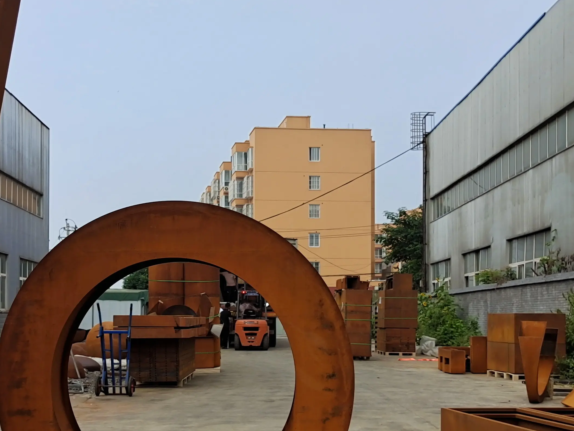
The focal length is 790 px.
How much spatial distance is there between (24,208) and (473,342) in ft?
76.0

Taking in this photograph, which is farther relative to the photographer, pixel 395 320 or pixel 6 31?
pixel 395 320

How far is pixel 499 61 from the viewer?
30.5 metres

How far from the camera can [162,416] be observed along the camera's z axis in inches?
453

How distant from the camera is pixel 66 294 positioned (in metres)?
4.08

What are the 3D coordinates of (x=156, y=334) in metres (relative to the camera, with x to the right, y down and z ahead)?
(-2.56, 2.33, 15.20)

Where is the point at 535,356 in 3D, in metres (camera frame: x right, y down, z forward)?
(4.15, 2.40, 13.58)

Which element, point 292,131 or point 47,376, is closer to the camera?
point 47,376

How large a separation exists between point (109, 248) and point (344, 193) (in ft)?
186

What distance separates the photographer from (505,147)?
29200mm

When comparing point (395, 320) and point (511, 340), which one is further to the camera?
point (395, 320)

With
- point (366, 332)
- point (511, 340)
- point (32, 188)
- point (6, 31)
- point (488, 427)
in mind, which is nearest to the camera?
point (6, 31)

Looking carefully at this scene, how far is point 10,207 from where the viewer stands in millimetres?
33172

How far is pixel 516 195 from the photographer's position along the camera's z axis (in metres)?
27.7

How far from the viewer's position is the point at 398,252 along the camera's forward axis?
54.0 metres

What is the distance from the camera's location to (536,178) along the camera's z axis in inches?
1017

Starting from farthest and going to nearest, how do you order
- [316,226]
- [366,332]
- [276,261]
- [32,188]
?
1. [316,226]
2. [32,188]
3. [366,332]
4. [276,261]

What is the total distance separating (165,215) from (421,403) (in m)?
10.2

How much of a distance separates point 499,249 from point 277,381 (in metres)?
14.7

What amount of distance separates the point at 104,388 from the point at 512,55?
66.2 feet

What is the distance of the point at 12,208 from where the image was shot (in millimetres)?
33577

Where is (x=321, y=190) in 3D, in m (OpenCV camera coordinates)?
(2.50, -1.79, 60.65)

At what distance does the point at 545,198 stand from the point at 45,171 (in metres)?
25.1
